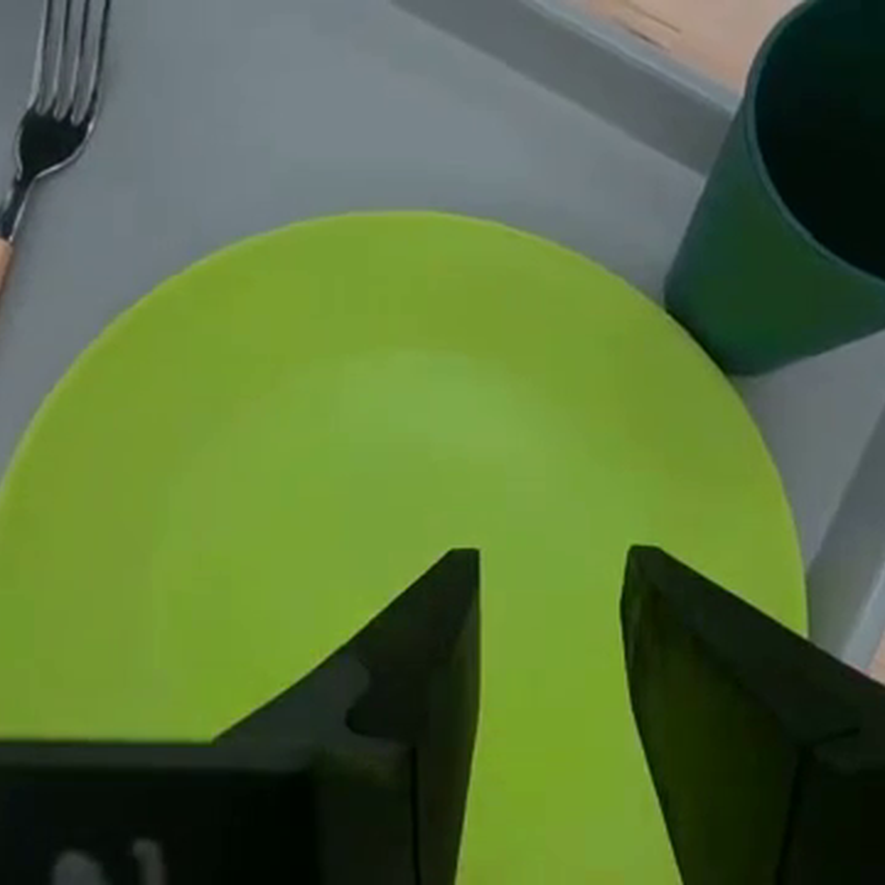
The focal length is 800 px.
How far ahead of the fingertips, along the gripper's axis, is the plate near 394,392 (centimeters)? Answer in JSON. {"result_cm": 15.4}
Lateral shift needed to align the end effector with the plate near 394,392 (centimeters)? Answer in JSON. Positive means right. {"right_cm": -3.6}
